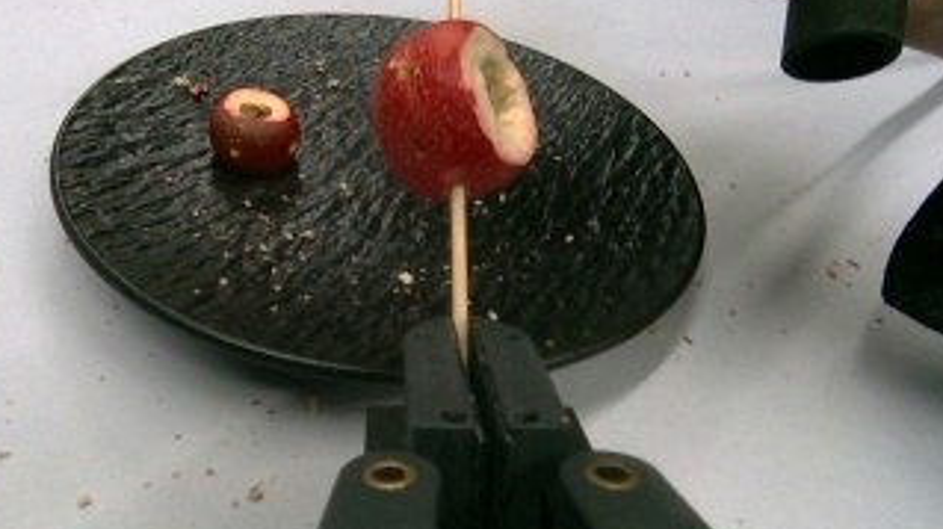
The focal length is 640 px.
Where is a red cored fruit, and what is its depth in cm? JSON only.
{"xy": [255, 122], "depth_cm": 20.5}
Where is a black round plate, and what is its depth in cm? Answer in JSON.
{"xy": [288, 264], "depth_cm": 18.3}
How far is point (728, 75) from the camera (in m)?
0.339
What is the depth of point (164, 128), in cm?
21.9
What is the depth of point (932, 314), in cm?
17.4
